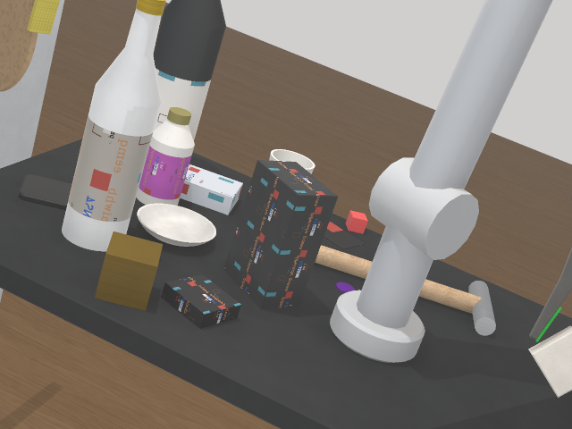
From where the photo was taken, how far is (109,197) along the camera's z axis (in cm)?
110.1

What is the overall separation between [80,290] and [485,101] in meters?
0.48

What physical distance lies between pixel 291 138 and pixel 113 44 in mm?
1175

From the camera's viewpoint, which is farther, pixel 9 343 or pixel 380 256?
pixel 9 343

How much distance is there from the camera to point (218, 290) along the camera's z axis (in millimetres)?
1086

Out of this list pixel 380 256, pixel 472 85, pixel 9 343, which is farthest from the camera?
pixel 9 343

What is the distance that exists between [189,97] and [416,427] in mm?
576

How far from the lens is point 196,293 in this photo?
106.5cm

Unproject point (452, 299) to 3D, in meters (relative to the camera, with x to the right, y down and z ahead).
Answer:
(0.221, 0.113, 1.268)

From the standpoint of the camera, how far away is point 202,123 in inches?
165.69

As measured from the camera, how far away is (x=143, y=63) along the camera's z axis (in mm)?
1059

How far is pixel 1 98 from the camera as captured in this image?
1.49 meters

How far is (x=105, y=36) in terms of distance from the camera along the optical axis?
5.00 m

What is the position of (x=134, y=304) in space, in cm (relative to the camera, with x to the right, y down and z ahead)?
(-16.4, 9.7, 103.5)

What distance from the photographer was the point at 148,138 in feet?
3.60

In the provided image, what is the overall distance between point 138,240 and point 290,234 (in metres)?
0.17

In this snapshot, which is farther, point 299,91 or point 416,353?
point 299,91
